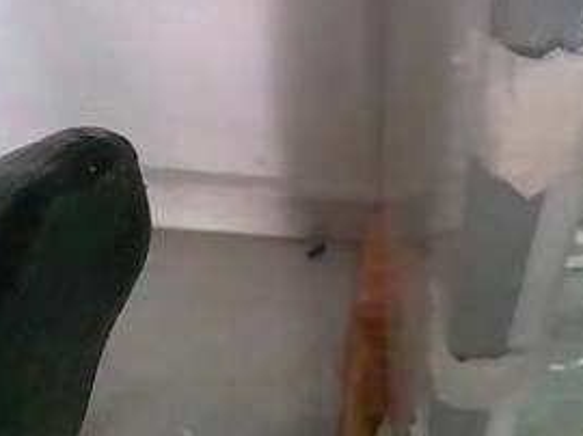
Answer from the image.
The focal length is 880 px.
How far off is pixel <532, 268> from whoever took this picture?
21.3 cm.
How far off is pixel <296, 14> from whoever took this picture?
72.4 cm.
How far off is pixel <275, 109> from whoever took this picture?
82.1 cm.
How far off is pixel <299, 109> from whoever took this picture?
81.5 cm.
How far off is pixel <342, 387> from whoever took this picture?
86.7 cm.
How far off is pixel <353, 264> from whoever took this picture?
95.0 cm.
